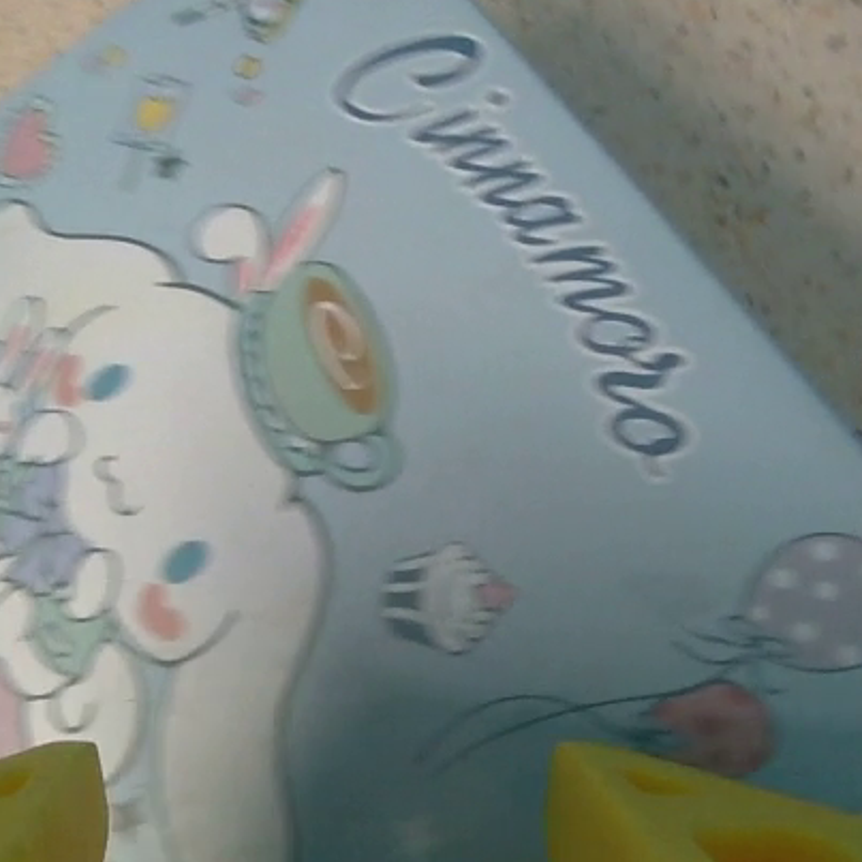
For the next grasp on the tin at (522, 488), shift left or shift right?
right
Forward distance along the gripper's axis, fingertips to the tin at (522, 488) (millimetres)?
about 30 millimetres
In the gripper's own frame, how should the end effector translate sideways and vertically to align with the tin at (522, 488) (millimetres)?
right 26 millimetres, up 22 millimetres
